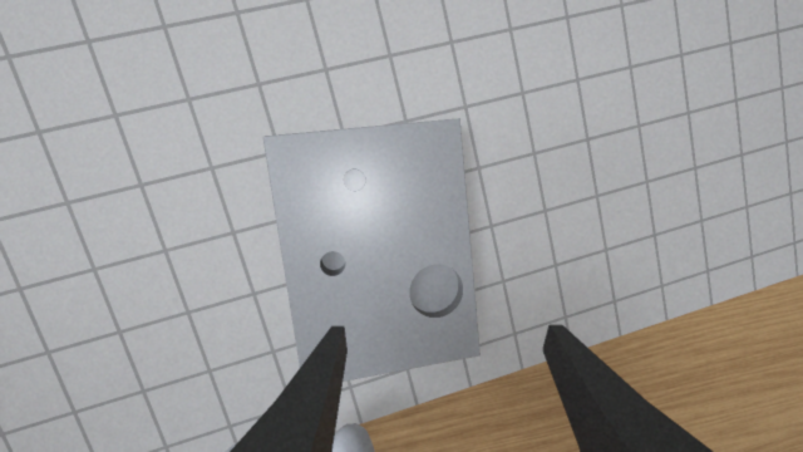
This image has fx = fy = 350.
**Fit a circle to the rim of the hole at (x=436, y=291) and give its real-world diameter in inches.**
0.9

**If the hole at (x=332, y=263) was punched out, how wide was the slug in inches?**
0.4

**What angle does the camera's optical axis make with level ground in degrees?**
79

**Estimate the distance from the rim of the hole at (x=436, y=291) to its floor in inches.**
0.3

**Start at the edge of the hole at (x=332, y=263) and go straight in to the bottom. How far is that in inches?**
0.4

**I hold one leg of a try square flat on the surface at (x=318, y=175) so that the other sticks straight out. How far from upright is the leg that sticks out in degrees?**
0

